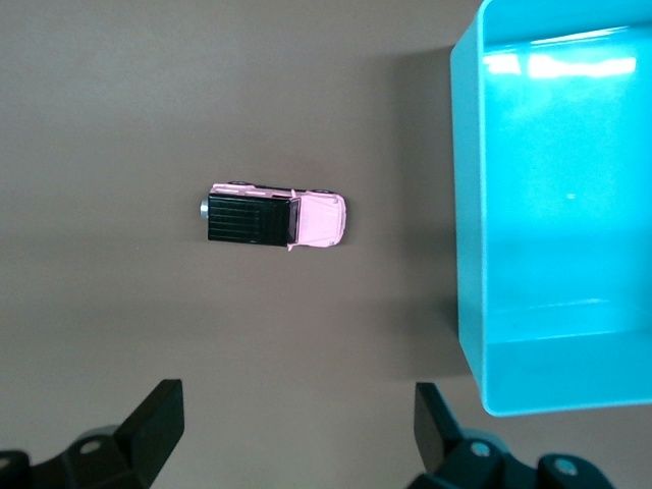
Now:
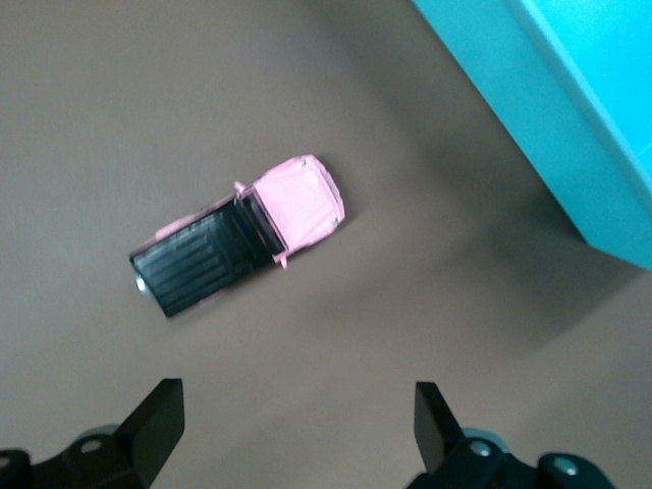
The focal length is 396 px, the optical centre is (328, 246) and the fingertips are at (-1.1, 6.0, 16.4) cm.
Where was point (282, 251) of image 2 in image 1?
[294, 242]
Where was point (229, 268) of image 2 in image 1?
[261, 235]
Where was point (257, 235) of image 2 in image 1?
[287, 227]
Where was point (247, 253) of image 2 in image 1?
[275, 233]
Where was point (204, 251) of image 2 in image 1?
[253, 217]
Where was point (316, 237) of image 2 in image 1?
[316, 245]
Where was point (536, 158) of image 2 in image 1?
[461, 281]
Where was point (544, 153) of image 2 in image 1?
[465, 283]
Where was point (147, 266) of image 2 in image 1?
[215, 202]
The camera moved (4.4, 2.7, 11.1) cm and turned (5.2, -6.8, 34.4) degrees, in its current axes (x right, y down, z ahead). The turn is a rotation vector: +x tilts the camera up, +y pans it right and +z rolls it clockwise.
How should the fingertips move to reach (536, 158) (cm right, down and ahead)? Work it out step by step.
Same point in image 1: (461, 281)
Lens distortion: small
With the camera's turn undone = (461, 281) rotated by (-5.2, 6.8, -34.4) degrees = (521, 218)
Parallax in y = 218 - 158 = 60 px
Pixels from centre = 218 - 246 = -28 px
Depth = (focal length × move down - pixels from centre × move ahead) / parallax = (396 × 2.7 - (-28) × 11.1) / 60 = (1069.2 - (-310.8)) / 60 = 1380 / 60 = 23.0 cm
Right of the camera = (x - centre x) × depth / focal length = (536 - 328) × 23.0 / 396 = 12.1 cm
Down from the camera = (y - centre y) × depth / focal length = (158 - 246) × 23.0 / 396 = -5.1 cm
From the fingertips = (right, down, depth) - fingertips = (12.1, -5.1, 23.0) - (-1.1, 6.0, 16.4) = (13.2, -11.1, 6.6) cm
Between the fingers? no
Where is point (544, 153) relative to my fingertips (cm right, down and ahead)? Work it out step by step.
Same point in image 1: (465, 283)
Lens distortion: small
With the camera's turn undone = (465, 283) rotated by (-5.2, 6.8, -34.4) degrees = (525, 217)
Parallax in y = 217 - 153 = 64 px
Pixels from centre = 217 - 246 = -29 px
Depth = (focal length × move down - pixels from centre × move ahead) / parallax = (396 × 2.7 - (-29) × 11.1) / 64 = (1069.2 - (-321.9)) / 64 = 1391.1 / 64 = 21.7 cm
Right of the camera ≈ 12.0 cm
Down from the camera ≈ -5.1 cm
From the fingertips = (right, down, depth) - fingertips = (12.0, -5.1, 21.7) - (-1.1, 6.0, 16.4) = (13.1, -11.1, 5.3) cm
Between the fingers? no
